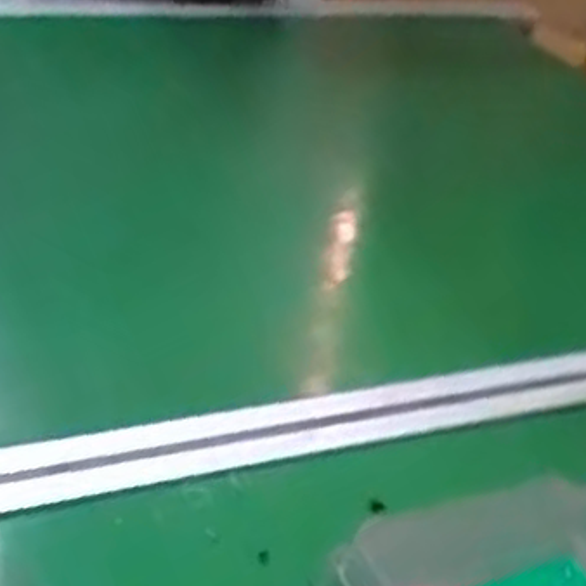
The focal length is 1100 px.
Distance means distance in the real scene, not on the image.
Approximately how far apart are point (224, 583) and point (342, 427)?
0.12 meters

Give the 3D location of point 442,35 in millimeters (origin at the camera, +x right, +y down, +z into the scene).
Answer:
(158, -271, 1144)

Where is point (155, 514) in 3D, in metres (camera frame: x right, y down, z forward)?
(-0.058, 0.093, 0.474)

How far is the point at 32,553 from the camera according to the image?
45.3 cm

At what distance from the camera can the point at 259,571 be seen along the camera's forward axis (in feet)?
1.52

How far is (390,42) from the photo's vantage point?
1120mm

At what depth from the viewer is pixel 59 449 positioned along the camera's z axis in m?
0.51

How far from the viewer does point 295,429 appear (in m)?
0.55

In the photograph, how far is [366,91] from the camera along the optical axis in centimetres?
114.8

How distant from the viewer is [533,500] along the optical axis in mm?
467

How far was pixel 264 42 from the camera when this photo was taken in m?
1.04

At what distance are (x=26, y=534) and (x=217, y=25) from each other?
0.66 metres

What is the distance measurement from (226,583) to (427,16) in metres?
0.79

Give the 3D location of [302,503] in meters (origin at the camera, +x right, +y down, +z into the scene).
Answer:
(0.004, 0.092, 0.486)

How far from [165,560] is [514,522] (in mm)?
146

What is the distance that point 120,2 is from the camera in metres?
1.04

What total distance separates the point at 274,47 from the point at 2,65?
0.26m
